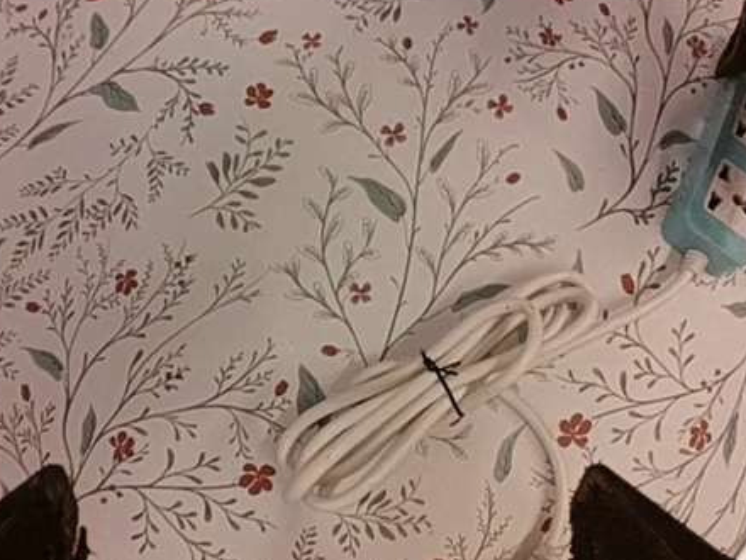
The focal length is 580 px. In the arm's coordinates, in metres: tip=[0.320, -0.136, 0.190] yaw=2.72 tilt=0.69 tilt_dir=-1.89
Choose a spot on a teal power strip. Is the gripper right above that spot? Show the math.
Teal power strip: pixel (712, 218)
Going straight down, the gripper lands at: (357, 415)
Offset right in the image: about 0.186 m
Offset up in the image: about 0.087 m
Image right, in the arm's axes = (cos(yaw), sin(yaw)) = (cos(2.72), sin(2.72)) = (-0.912, 0.409)
Image up, in the arm's axes = (-sin(yaw), cos(yaw)) = (-0.409, -0.912)
Move = offset right * image right + offset up * image up = 0.186 * (-0.912, 0.409) + 0.087 * (-0.409, -0.912) = (-0.205, -0.003) m
Goal = tip + move = (0.320, -0.136) + (-0.205, -0.003) = (0.115, -0.139) m
Length of the move = sqrt((-0.205)^2 + (-0.003)^2) = 0.205 m
Lined up (within 0.02 m)? 0.205 >= 0.02, so no
